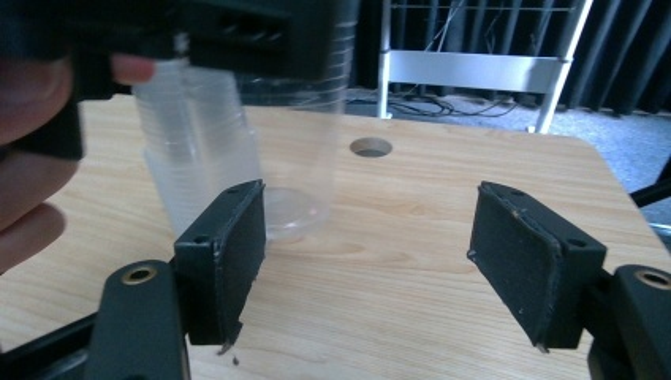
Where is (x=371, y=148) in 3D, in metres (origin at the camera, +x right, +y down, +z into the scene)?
(0.045, -0.052, 0.433)

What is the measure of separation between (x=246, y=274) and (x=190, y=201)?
15.2 centimetres

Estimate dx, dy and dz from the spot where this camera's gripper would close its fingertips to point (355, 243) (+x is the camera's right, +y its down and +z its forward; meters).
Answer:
(0.007, 0.036, 0.164)

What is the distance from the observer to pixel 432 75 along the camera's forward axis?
159.3 cm

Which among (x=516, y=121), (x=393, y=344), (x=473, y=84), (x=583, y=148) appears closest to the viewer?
(x=393, y=344)

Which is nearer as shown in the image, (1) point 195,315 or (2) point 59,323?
(1) point 195,315

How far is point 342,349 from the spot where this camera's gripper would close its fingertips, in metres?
0.127

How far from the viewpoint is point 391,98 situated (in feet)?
6.897

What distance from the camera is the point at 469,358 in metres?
0.197

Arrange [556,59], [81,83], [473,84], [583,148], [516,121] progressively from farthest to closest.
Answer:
[516,121], [473,84], [556,59], [583,148], [81,83]

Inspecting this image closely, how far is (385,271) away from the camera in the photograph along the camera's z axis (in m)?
0.251

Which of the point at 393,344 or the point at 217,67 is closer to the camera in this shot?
the point at 217,67

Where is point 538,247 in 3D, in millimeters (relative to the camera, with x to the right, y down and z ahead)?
(43, 12, 73)

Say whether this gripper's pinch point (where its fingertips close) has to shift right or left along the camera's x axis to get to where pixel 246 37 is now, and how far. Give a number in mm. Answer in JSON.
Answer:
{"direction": "left", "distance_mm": 30}

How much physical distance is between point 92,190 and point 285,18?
35.5cm

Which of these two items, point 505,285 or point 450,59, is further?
point 450,59

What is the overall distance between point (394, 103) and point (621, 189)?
1.790 m

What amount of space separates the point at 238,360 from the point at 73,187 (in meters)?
0.281

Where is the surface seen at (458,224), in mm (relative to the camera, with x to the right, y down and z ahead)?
(105, 29, 292)

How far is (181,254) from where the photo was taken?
0.068 m

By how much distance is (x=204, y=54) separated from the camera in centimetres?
8.0

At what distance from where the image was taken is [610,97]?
1822 mm

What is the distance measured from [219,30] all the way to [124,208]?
303 millimetres

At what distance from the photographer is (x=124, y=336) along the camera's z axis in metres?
0.051

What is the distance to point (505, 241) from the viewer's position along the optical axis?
0.281ft

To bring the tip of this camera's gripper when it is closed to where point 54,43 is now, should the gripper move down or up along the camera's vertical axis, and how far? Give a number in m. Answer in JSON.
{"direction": "up", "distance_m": 0.033}

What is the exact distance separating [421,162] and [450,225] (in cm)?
10.5
